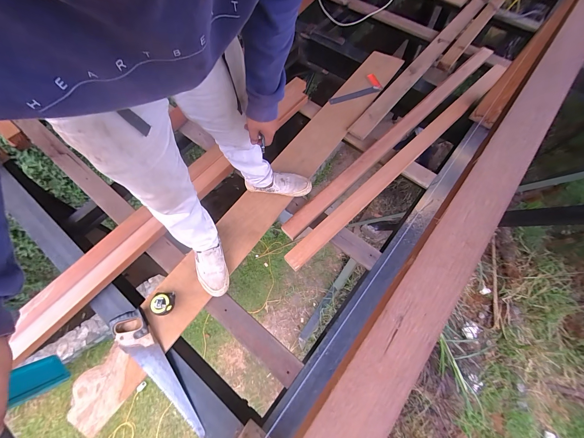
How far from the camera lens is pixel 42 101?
0.238 metres

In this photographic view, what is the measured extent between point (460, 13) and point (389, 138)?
1290mm

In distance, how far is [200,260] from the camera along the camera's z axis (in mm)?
937

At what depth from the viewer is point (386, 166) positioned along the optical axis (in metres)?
1.185

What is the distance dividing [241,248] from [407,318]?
0.763 m

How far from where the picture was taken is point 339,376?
0.964ft

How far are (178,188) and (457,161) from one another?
1.305 metres

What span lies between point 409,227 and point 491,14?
1.694 metres

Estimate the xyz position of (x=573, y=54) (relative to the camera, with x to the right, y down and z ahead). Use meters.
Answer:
(0.567, -0.332, 0.511)

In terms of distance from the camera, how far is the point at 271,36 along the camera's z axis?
17.27 inches

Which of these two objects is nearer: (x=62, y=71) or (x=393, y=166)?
(x=62, y=71)

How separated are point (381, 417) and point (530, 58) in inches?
60.28

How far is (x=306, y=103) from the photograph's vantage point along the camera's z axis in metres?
1.341

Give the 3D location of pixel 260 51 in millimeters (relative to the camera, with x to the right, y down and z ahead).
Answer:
(-59, -308, 467)

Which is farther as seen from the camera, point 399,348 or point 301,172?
point 301,172

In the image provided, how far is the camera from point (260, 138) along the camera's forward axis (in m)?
0.627

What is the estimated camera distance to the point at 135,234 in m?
1.005

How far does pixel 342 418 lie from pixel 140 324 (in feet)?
2.831

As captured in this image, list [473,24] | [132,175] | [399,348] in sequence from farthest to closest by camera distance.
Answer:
[473,24] → [132,175] → [399,348]

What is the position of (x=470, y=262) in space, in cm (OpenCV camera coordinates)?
(24.0, 5.8, 34.2)

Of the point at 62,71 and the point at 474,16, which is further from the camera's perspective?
the point at 474,16

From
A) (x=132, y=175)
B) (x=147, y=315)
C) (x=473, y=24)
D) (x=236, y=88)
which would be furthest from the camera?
(x=473, y=24)

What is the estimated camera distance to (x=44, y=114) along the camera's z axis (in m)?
0.248
